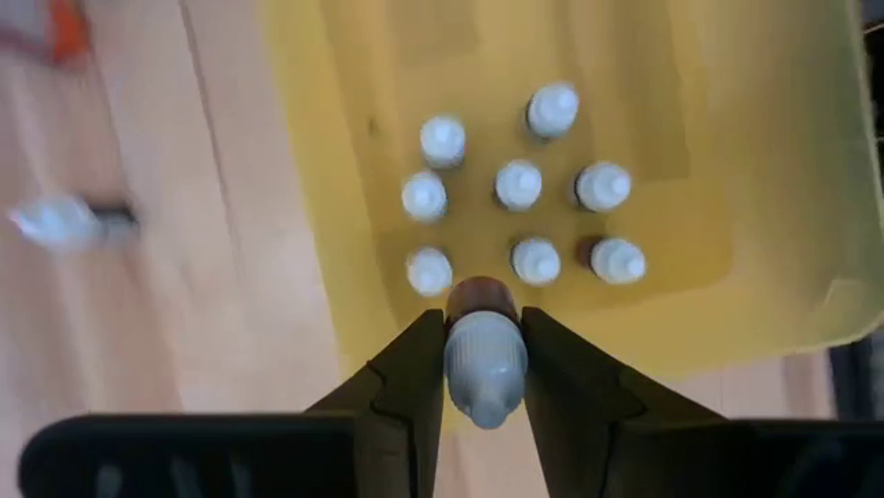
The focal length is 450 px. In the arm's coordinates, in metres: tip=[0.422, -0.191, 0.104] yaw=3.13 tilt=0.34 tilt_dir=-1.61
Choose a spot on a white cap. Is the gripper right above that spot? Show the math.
White cap: at (486, 354)
Going straight down, the gripper lands at: (487, 331)
Gap right in the image ≈ -0.003 m
Gap up in the image ≈ 0.000 m
Image right, in the arm's axes = (cos(yaw), sin(yaw)) = (cos(3.13), sin(3.13)) = (-1.000, 0.012)
Image up, in the arm's axes = (-sin(yaw), cos(yaw)) = (-0.012, -1.000)
Move = gap right × image right + gap up × image up = -0.003 × (-1.000, 0.012) + 0.000 × (-0.012, -1.000) = (0.003, 0.000) m
Target = tip + move = (0.422, -0.191) + (0.003, 0.000) = (0.425, -0.191) m
Distance to move = √(0.003² + 0.000²) = 0.003 m
Lined up (within 0.02 m)? 0.003 < 0.02, so yes
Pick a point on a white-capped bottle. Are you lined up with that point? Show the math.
White-capped bottle: at (520, 179)
Going straight down, the gripper lands at: (487, 331)
Gap right in the image ≈ 0.018 m
Gap up in the image ≈ 0.047 m
Image right, in the arm's axes = (cos(yaw), sin(yaw)) = (cos(3.13), sin(3.13)) = (-1.000, 0.012)
Image up, in the arm's axes = (-sin(yaw), cos(yaw)) = (-0.012, -1.000)
Move = gap right × image right + gap up × image up = 0.018 × (-1.000, 0.012) + 0.047 × (-0.012, -1.000) = (-0.019, -0.047) m
Target = tip + move = (0.422, -0.191) + (-0.019, -0.047) = (0.403, -0.238) m
Distance to move = √((-0.019)² + (-0.047)²) = 0.051 m
Lined up (within 0.02 m)? 0.051 ≥ 0.02, so no
